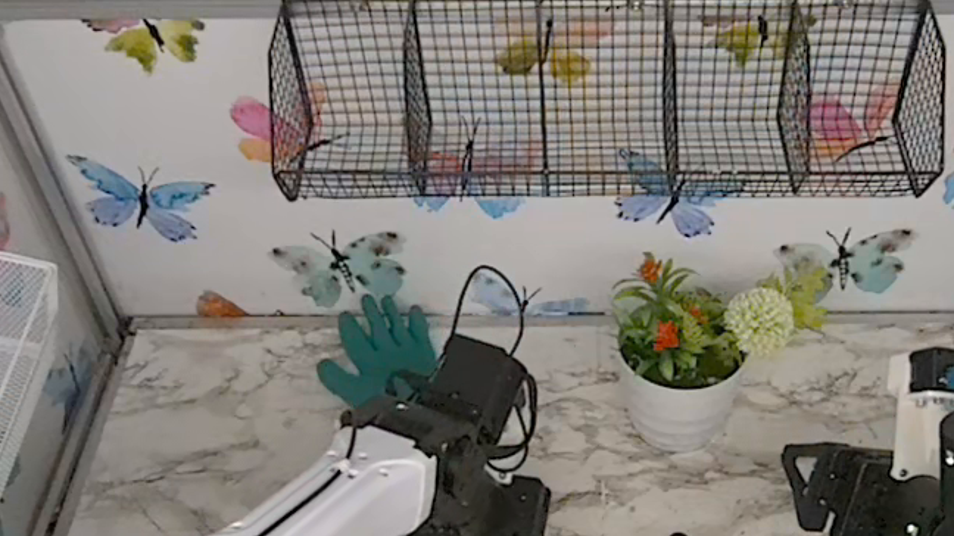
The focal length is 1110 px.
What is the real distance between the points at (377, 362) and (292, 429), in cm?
11.8
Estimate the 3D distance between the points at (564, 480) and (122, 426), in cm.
47.1
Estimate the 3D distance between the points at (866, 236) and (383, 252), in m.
0.52
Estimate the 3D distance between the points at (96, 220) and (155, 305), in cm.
12.1
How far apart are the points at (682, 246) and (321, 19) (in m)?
0.44
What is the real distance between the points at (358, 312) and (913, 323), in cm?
61.6
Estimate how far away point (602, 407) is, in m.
1.16
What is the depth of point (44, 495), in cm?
114.5
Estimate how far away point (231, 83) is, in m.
0.90
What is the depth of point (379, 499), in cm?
63.6
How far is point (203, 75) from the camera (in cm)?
102.9
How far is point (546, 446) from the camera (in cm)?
112.6
